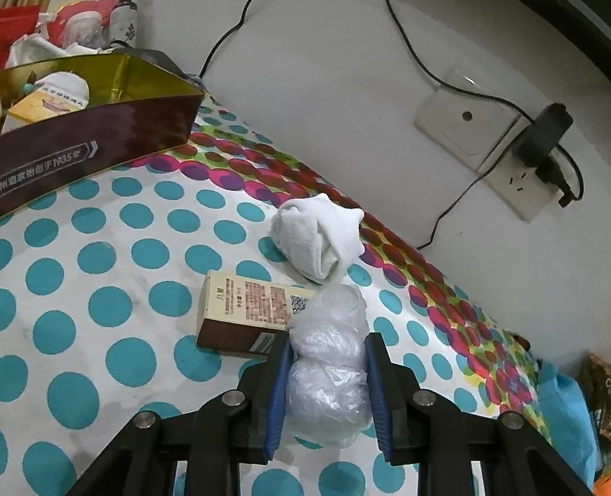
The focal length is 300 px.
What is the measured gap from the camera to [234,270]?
0.606 ft

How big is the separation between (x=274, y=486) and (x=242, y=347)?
0.225 ft

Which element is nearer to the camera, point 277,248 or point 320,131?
point 277,248

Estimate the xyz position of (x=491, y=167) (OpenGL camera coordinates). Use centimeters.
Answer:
(19.0, 8.7, -25.9)

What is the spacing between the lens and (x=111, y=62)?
240mm

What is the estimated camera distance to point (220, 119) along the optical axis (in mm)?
351

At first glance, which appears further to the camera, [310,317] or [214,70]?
[214,70]

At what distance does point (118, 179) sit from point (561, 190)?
1.363 ft

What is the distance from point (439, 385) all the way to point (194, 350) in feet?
0.564

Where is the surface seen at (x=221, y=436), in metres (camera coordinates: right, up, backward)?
(-0.022, -0.047, -0.062)

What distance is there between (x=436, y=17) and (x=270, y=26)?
20.9cm

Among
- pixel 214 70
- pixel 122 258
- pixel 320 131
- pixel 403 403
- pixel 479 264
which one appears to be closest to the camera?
pixel 403 403

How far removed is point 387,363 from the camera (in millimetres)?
95

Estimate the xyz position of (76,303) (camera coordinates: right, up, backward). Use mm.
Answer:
(-115, -25, -115)

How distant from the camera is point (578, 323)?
26.1 centimetres

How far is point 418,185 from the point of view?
12.36 inches

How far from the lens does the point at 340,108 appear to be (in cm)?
32.2

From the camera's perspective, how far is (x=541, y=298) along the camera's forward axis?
0.281m

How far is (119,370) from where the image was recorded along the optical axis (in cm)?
10.6

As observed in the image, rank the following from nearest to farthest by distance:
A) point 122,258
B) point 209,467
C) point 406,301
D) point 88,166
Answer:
point 209,467
point 122,258
point 88,166
point 406,301

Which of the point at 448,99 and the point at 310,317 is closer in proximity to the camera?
the point at 310,317

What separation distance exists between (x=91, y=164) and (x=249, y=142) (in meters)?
0.199

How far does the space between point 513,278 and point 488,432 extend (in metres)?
0.305
